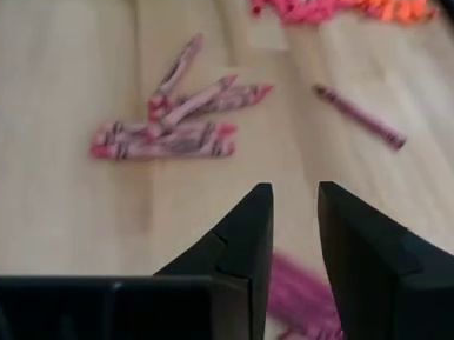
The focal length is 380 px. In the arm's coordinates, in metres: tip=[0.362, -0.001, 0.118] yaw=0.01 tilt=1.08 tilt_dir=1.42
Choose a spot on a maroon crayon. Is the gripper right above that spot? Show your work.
Maroon crayon: at (327, 93)
Where the gripper would land: (214, 312)
Gap right in the image: about 0.082 m
Gap up in the image: about 0.182 m
Image right, in the arm's axes = (cos(yaw), sin(yaw)) = (cos(0.01), sin(0.01)) = (1.000, 0.010)
Image up, in the arm's axes = (-sin(yaw), cos(yaw)) = (-0.010, 1.000)
Move = gap right * image right + gap up * image up = 0.082 * (1.000, 0.010) + 0.182 * (-0.010, 1.000) = (0.080, 0.183) m
Target = tip + move = (0.362, -0.001) + (0.080, 0.183) = (0.442, 0.182) m
Distance to move = sqrt(0.080^2 + 0.183^2) = 0.200 m
Lined up (within 0.02 m)? 0.200 >= 0.02, so no
